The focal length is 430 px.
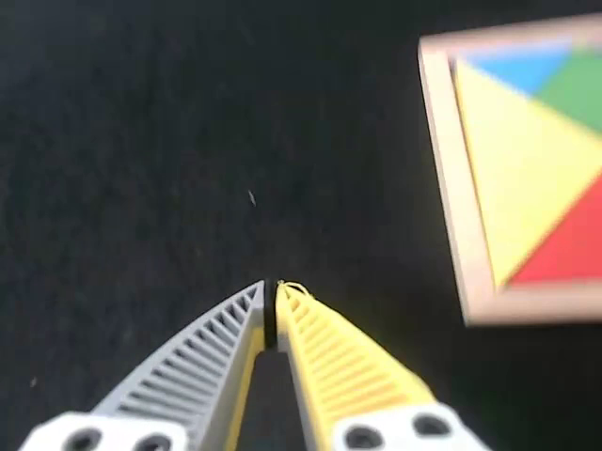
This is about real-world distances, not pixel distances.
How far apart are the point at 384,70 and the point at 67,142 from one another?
0.495 feet

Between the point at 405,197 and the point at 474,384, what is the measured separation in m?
0.07

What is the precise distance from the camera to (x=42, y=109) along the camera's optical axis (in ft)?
0.70

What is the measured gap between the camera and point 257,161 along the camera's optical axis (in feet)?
0.60

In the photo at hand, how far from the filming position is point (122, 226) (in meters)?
0.18

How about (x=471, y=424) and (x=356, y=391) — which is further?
(x=471, y=424)

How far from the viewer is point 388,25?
0.650 ft

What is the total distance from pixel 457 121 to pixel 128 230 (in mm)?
144

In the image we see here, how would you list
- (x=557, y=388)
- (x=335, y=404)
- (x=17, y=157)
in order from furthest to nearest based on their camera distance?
(x=17, y=157) > (x=557, y=388) > (x=335, y=404)

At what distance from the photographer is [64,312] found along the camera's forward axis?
176 mm

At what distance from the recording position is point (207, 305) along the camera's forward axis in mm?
167

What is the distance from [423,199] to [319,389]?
0.10 metres

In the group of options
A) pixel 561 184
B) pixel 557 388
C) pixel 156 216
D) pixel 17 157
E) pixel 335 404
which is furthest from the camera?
pixel 17 157

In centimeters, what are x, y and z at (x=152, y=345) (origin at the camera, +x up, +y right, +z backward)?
(-4.8, -5.3, -16.5)

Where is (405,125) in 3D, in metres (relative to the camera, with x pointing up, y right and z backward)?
(0.039, 0.048, -0.179)

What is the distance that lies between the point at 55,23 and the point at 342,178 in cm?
18.5

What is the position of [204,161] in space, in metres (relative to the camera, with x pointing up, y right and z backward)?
(0.026, -0.038, -0.189)

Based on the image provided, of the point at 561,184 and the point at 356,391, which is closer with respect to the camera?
the point at 356,391

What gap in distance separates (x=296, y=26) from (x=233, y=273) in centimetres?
12.3

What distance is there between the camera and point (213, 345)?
0.10 metres

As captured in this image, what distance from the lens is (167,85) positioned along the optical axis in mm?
207

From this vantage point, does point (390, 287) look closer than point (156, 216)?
Yes

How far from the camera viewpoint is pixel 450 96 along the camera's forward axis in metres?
0.18
